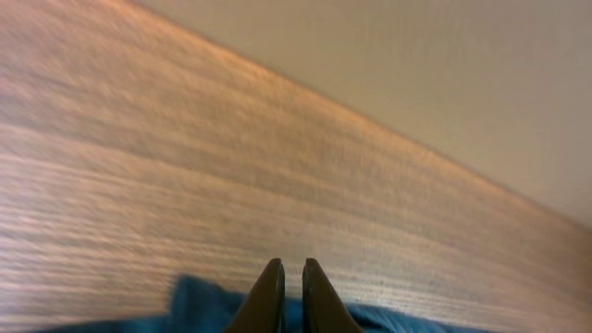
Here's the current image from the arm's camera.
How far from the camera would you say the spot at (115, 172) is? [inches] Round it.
I'd say 6 in.

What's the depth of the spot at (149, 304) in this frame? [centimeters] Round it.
13 cm from the camera.

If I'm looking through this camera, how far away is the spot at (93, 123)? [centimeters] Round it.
It's 15 cm away.

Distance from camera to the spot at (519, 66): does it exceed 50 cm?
No

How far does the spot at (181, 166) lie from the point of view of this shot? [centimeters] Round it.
The depth is 16 cm.

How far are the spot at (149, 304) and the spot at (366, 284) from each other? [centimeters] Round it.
They're about 13 cm apart.

